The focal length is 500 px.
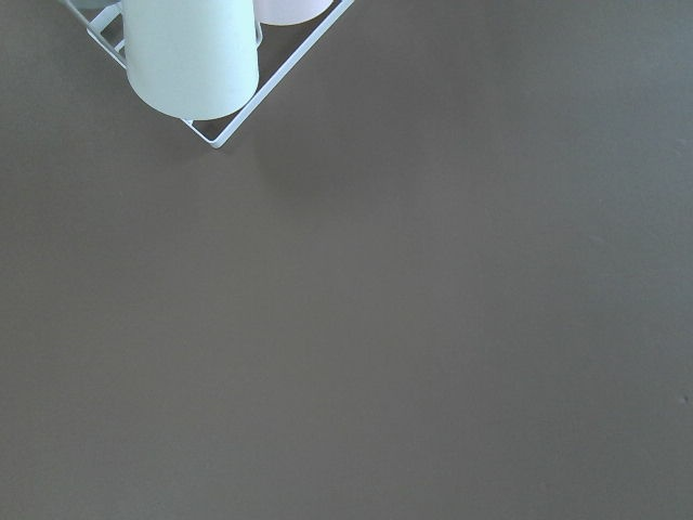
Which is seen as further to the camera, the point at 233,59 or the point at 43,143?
the point at 43,143

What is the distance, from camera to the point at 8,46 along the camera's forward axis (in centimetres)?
38.0

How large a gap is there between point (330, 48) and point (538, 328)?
10.30 inches

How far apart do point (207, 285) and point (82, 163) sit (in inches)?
5.17

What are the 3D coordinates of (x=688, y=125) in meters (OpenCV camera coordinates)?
(0.259, -0.105, 0.380)

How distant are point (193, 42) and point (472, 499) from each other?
348mm

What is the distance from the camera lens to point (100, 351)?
370 mm

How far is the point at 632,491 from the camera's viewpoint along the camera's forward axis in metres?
0.368

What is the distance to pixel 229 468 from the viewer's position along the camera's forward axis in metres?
0.367

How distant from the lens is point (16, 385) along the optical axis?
0.368 metres

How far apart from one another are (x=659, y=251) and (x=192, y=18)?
35.3 cm

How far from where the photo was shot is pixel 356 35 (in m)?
0.382

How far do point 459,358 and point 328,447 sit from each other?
116mm

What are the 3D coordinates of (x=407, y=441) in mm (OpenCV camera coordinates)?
(44, 130, 368)

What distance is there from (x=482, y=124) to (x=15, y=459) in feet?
1.393

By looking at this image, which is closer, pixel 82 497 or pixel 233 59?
pixel 233 59

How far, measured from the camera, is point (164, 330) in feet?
1.216

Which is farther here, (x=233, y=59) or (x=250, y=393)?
(x=250, y=393)

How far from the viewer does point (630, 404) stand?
0.370 metres

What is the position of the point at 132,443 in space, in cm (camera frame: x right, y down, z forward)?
(-15.6, 13.2, 36.7)

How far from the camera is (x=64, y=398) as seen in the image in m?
0.368
